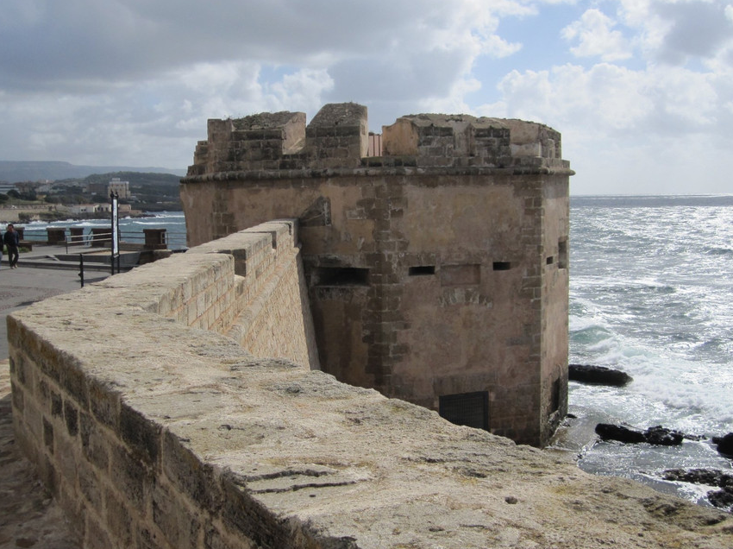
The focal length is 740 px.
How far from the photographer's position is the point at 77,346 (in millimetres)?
3217

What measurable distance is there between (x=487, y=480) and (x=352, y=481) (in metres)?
0.36

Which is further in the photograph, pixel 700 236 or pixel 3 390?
pixel 700 236

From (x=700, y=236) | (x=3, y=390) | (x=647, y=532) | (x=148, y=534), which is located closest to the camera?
(x=647, y=532)

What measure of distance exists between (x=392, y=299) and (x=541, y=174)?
8.29 ft

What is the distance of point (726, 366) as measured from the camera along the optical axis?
20.4 metres

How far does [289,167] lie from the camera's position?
953 centimetres

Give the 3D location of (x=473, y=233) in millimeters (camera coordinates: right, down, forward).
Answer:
(1366, -527, 9526)

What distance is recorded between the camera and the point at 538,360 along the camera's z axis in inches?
398

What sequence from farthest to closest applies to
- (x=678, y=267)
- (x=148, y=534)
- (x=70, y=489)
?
(x=678, y=267)
(x=70, y=489)
(x=148, y=534)

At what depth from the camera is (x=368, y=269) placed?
9.35 m

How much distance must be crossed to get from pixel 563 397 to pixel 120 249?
56.3 feet

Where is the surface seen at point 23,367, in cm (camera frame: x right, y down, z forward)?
(-181, 49, 384)

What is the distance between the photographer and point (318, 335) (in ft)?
31.8

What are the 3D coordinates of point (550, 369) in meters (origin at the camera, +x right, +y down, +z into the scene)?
(2.66, 1.38, 10.76)

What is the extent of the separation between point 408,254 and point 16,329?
19.7 ft

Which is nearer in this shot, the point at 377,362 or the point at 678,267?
the point at 377,362

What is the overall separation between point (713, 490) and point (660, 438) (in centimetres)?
229

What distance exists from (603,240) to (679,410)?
178ft

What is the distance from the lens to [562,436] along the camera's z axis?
41.0 ft

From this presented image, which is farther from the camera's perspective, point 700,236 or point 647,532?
point 700,236

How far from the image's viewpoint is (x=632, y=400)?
17.0 metres

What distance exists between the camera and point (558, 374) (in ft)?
36.9
